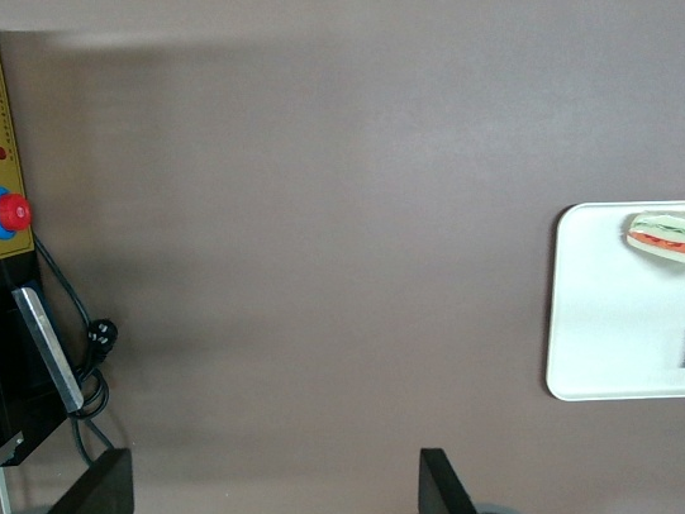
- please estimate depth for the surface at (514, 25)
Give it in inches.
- Roughly 22.4in from the viewpoint.
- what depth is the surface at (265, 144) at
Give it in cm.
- That's 57.8cm.
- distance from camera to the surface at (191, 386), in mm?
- Its depth is about 622mm.
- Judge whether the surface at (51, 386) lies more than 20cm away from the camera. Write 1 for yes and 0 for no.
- 1
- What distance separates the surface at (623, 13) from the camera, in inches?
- 22.4in or so.
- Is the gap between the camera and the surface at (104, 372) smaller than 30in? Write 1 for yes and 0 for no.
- 1
